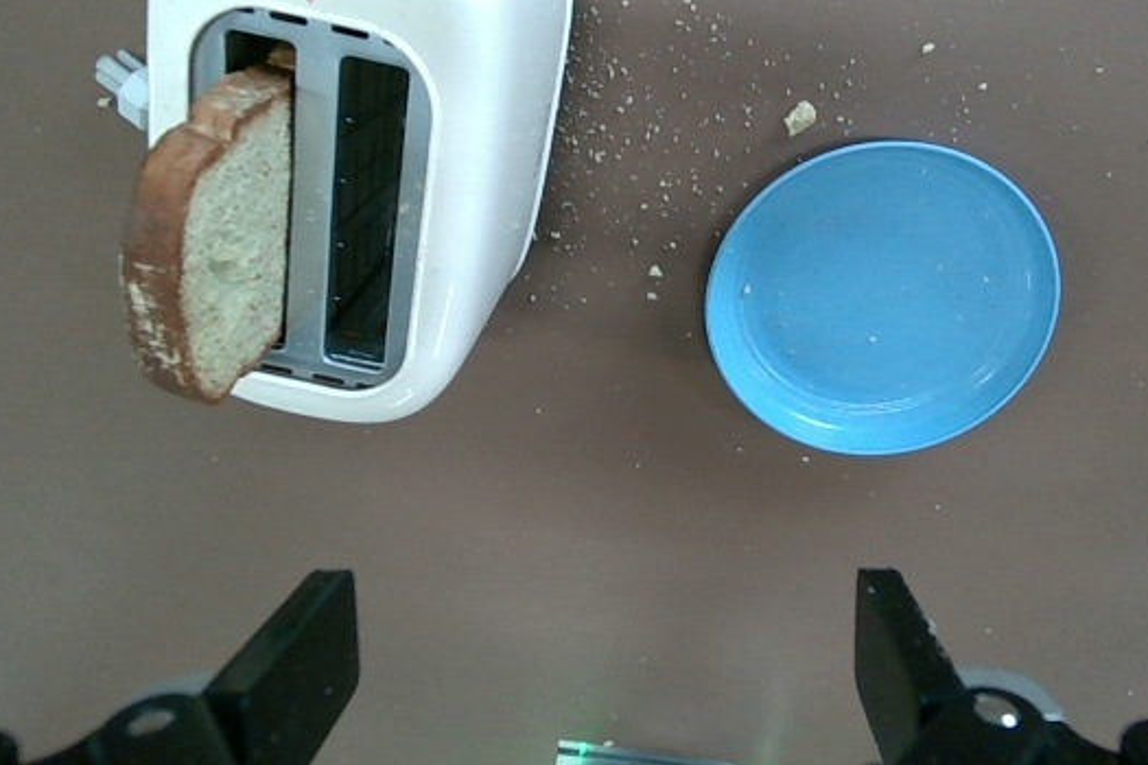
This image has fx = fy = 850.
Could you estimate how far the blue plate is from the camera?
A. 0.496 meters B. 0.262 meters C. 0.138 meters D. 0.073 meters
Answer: A. 0.496 meters
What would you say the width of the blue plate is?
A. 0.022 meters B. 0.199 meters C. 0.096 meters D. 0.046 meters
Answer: B. 0.199 meters
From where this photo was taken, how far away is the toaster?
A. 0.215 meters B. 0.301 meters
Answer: B. 0.301 meters
